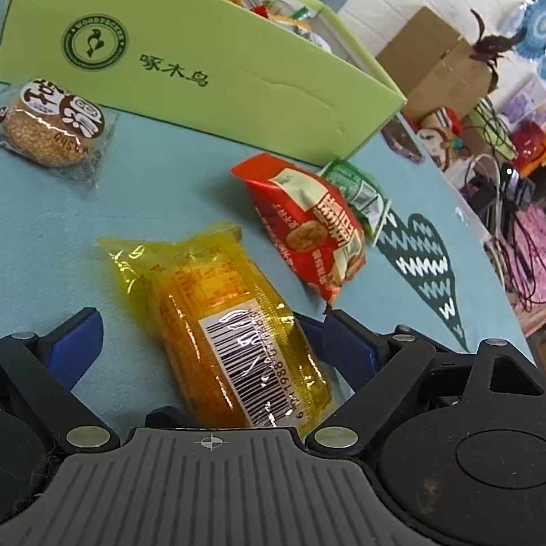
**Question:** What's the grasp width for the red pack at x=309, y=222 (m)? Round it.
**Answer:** Just about 0.05 m.

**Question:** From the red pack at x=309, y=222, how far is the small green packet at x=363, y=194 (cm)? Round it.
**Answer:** They're about 10 cm apart.

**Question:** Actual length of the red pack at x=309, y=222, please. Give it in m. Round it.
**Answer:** Probably 0.09 m.

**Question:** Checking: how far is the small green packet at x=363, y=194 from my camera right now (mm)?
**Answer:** It's 309 mm away.

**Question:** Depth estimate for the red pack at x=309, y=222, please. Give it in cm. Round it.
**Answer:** Looks like 23 cm.

